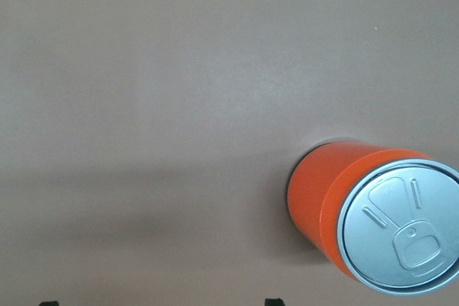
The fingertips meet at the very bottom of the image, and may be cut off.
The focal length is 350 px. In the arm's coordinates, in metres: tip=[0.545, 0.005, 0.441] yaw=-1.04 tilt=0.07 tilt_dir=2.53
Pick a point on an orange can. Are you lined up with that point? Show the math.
Orange can: pixel (385, 212)
Going straight down, the gripper lands at: (193, 174)
Offset right in the image ~ 0.229 m
Offset up in the image ~ -0.017 m
Image right, in the arm's axes = (cos(yaw), sin(yaw)) = (cos(-1.04), sin(-1.04)) = (0.506, -0.862)
Image up, in the arm's axes = (-sin(yaw), cos(yaw)) = (0.862, 0.506)
Move = offset right * image right + offset up * image up = 0.229 * (0.506, -0.862) + (-0.017) * (0.862, 0.506) = (0.101, -0.206) m
New position = tip + move = (0.545, 0.005) + (0.101, -0.206) = (0.646, -0.201) m
Distance to move = sqrt(0.101**2 + (-0.206)**2) = 0.229 m
Lined up (within 0.02 m)? 0.229 >= 0.02, so no
